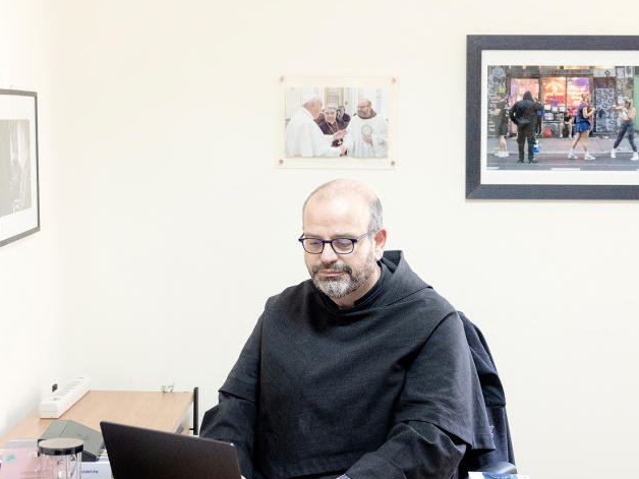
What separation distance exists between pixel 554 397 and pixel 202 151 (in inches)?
54.9

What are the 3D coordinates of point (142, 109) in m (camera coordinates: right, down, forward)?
(-0.57, -0.42, 3.56)

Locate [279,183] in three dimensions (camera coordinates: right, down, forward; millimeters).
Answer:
(-131, -182, 3571)

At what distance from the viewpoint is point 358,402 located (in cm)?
257

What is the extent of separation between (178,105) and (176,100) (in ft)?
0.06

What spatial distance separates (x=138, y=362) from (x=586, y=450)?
149cm

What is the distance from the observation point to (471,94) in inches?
138

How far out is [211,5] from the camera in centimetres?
353

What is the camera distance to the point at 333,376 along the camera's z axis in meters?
2.60

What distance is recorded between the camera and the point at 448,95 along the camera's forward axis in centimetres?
355

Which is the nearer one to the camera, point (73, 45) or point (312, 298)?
point (312, 298)

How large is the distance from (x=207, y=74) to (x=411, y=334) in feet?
4.48

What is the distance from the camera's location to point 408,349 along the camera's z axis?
256cm

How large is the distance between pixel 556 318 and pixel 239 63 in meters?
1.32

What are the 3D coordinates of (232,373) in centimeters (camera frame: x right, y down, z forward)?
(-22, 33, 273)

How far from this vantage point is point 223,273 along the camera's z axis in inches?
142

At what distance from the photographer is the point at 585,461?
3633 millimetres

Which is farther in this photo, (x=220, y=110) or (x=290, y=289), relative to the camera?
(x=220, y=110)

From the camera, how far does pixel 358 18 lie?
11.6 feet

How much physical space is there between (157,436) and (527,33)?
2.06 meters

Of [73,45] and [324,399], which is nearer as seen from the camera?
[324,399]
